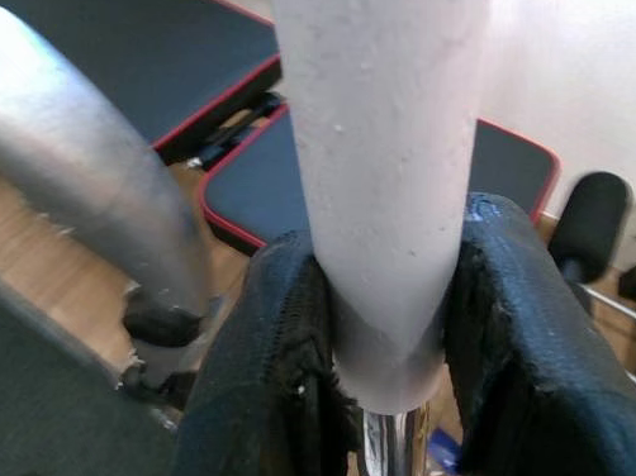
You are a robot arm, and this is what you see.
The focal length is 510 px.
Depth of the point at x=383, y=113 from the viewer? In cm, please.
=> 5.6cm
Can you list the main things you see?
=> White cylinder, dark gripper fingers, red-edged dark panels, curved silver object, wooden floor
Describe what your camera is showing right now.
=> Two dark gripper fingers are around a white cylindrical object, with red-edged dark panels, a curved silver object and a wooden floor behind.
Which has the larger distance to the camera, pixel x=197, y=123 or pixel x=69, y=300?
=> pixel x=69, y=300
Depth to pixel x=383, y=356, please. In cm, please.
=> 8.3cm
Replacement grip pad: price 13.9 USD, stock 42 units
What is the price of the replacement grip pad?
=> The replacement grip pad costs 13.9 USD.
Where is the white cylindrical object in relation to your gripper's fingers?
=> It is between the two dark fingers of the gripper.
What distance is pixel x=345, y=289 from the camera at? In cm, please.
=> 7.4cm
